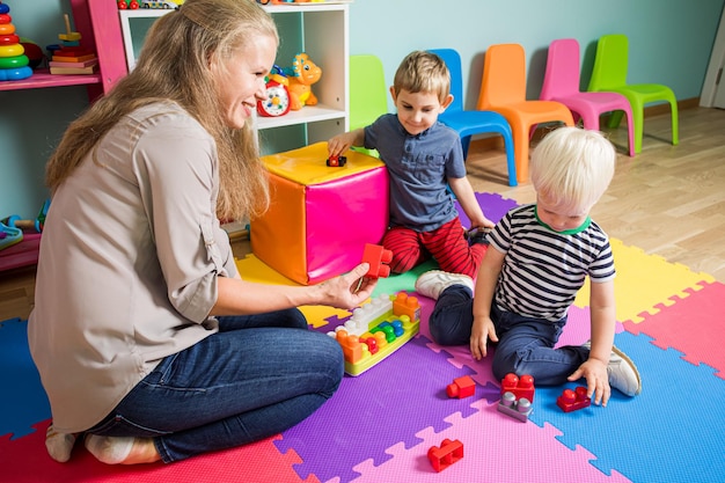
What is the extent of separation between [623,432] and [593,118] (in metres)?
2.30

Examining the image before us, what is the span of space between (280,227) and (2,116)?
101cm

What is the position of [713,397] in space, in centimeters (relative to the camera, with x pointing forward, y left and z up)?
(136, -84, -37)

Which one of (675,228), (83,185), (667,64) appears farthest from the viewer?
(667,64)

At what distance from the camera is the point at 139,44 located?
2.08 metres

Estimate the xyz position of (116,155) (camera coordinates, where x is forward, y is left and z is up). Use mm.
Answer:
(950, 411, 143)

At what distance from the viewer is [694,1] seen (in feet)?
13.4

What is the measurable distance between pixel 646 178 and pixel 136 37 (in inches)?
97.3

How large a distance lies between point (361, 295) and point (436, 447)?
354 millimetres

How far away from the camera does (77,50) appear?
176 centimetres

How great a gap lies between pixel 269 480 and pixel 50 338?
489 millimetres

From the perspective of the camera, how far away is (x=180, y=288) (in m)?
1.00

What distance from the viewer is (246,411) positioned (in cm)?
116

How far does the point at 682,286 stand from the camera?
185 cm

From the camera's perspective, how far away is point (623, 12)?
12.1ft

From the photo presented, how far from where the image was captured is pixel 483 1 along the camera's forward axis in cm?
299

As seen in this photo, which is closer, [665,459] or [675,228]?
[665,459]

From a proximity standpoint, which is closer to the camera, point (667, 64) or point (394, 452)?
point (394, 452)

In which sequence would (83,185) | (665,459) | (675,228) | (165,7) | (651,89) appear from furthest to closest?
(651,89), (675,228), (165,7), (665,459), (83,185)

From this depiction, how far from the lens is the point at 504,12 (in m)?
3.09

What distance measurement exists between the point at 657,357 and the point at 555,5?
8.18ft

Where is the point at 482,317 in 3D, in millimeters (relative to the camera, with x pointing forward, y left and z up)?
(1451, -306, -195)
